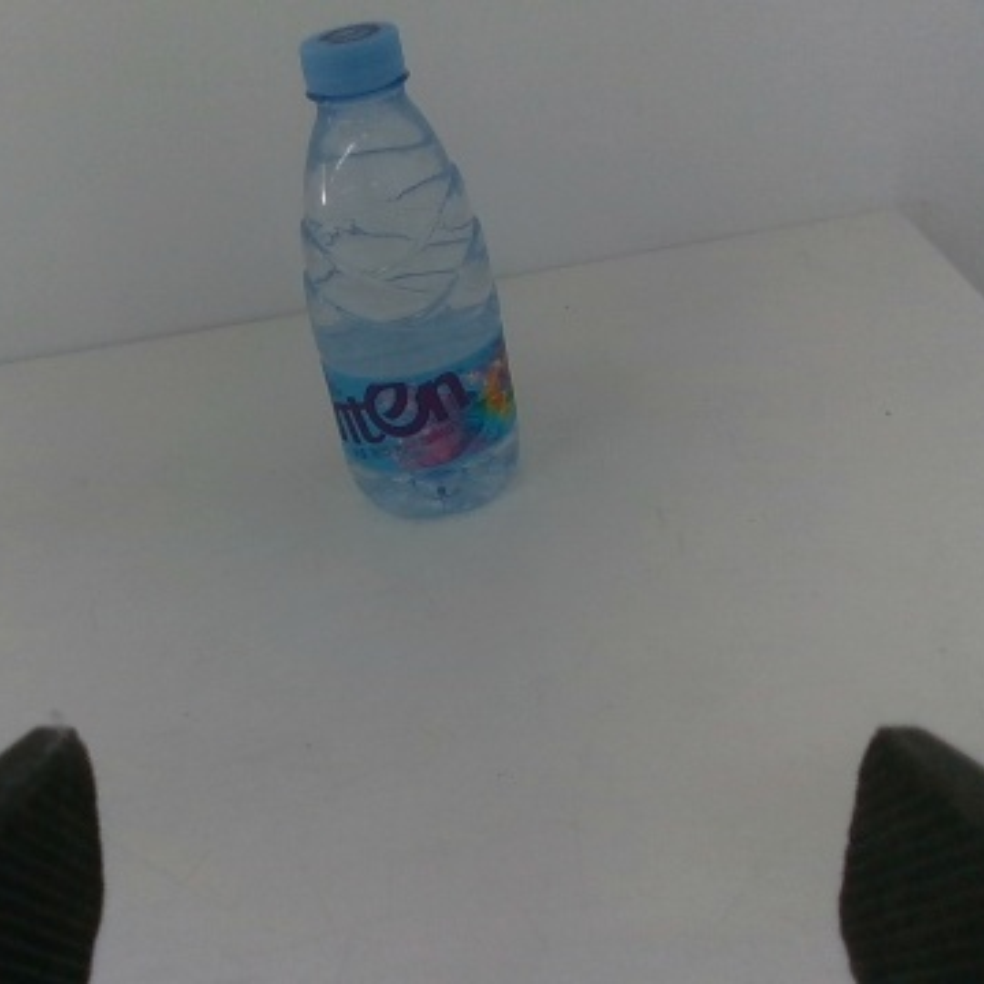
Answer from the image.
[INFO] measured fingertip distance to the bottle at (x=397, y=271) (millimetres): 306
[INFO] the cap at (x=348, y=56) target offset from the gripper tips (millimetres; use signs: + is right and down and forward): -26, -64, +300
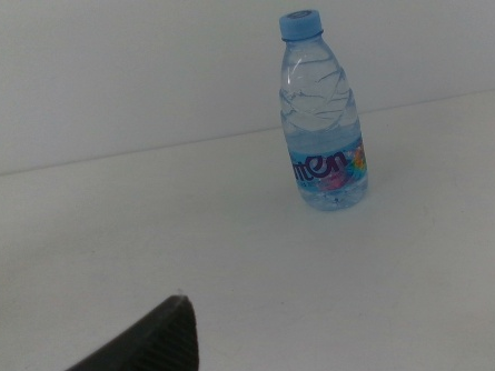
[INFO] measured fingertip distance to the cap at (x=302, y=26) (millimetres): 307
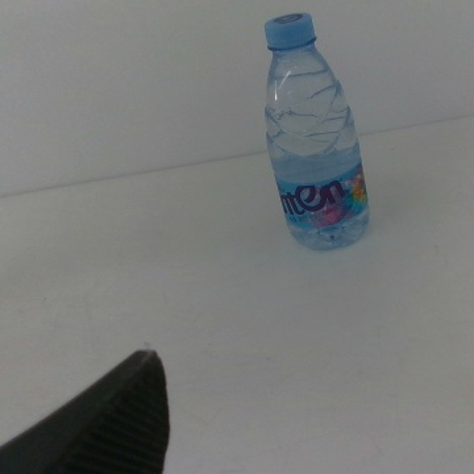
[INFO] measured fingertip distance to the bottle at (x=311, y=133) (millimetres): 307
